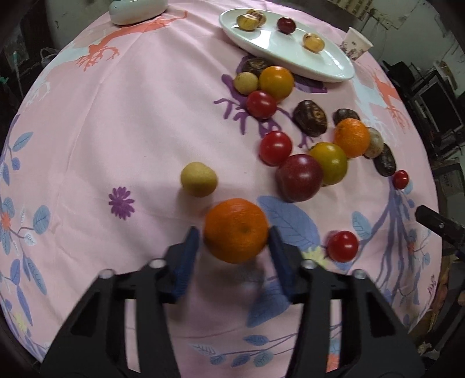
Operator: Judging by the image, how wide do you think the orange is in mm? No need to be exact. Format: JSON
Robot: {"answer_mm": 43}
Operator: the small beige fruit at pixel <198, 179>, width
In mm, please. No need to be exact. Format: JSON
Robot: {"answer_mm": 29}
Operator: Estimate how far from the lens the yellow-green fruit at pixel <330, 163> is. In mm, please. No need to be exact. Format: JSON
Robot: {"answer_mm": 143}
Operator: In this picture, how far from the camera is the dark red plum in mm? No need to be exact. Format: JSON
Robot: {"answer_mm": 128}
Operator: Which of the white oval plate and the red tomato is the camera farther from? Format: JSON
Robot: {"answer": "white oval plate"}
